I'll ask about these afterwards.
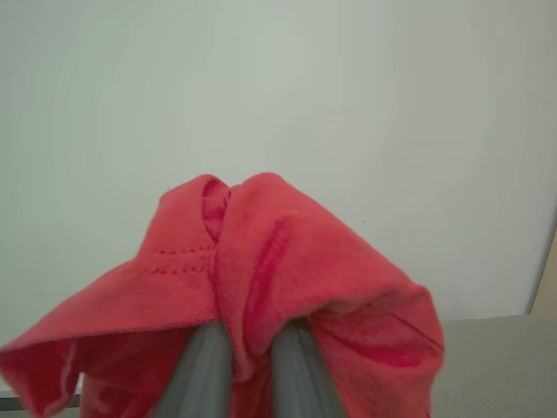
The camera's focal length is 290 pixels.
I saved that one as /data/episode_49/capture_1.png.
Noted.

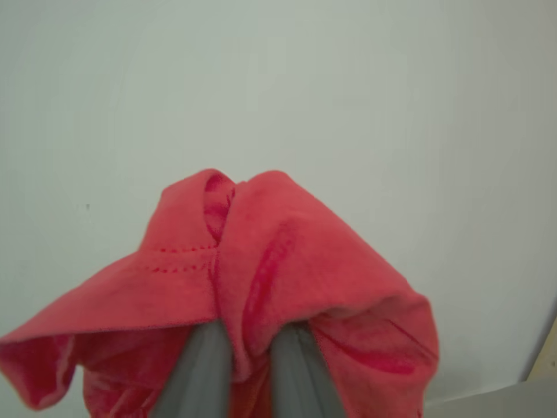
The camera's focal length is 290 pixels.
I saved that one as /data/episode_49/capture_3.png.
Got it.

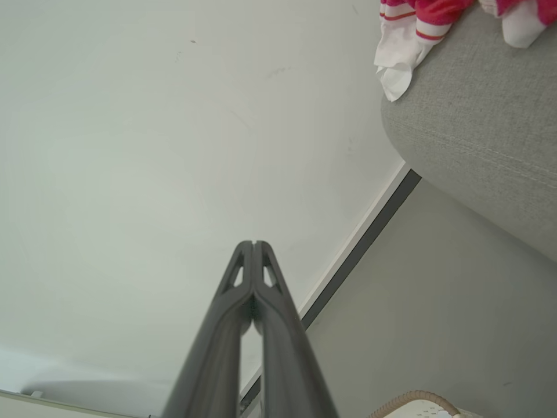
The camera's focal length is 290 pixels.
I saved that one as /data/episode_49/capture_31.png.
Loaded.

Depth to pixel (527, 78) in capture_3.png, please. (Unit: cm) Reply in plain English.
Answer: About 58.9 cm from the camera.
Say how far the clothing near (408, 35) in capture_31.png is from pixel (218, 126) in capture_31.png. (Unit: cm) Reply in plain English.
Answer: Looks like 39.1 cm.
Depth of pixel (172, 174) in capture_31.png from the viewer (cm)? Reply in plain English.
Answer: Pixel (172, 174) in capture_31.png sits about 62.7 cm away.
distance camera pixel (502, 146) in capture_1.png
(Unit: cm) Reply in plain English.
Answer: I'd say 84.0 cm.
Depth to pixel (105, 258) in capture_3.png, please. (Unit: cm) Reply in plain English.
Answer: Approximately 41.4 cm.
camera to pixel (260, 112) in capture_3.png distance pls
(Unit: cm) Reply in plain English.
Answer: About 43.8 cm.
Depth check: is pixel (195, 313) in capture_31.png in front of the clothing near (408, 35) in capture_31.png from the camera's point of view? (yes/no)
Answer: no
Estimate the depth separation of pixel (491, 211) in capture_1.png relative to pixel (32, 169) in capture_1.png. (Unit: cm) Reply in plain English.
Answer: The gap is 29.0 cm.
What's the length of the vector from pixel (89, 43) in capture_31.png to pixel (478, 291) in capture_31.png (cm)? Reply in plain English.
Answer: Best guess: 82.5 cm.
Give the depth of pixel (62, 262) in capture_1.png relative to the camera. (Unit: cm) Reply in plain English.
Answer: That's 60.7 cm.
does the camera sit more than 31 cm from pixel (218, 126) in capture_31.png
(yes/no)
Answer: yes
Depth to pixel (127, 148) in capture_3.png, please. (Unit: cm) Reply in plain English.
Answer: 39.8 cm, roughly.
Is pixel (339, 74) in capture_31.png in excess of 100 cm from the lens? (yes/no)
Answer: no
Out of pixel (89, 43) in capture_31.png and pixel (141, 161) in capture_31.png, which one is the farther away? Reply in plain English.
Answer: The more distant is pixel (141, 161) in capture_31.png.
